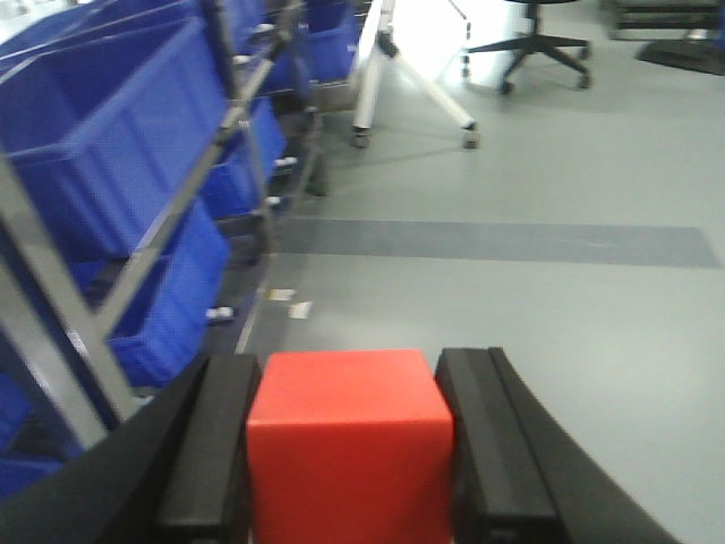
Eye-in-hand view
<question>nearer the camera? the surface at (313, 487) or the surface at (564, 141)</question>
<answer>The surface at (313, 487)</answer>
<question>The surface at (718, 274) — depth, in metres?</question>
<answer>1.55 m</answer>
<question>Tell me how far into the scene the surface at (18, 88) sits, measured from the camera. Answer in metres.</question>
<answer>0.97 m</answer>
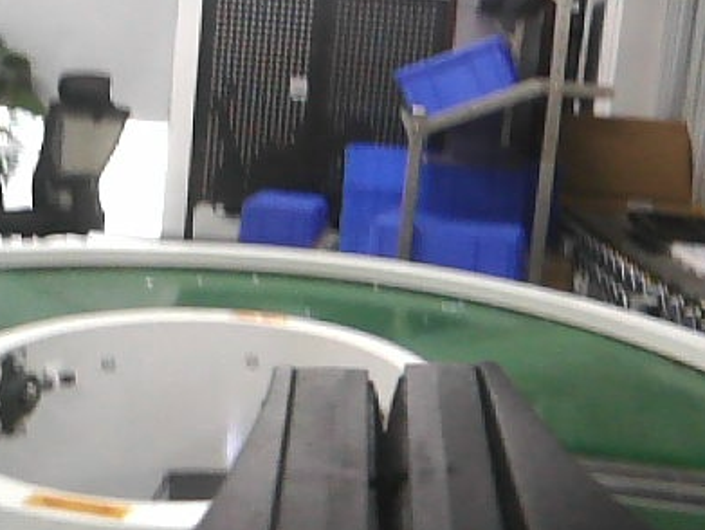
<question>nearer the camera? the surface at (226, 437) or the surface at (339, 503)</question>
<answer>The surface at (339, 503)</answer>
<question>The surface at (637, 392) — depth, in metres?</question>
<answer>1.24 m</answer>
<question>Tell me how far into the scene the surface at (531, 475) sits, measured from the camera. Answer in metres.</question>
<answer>0.10 m</answer>
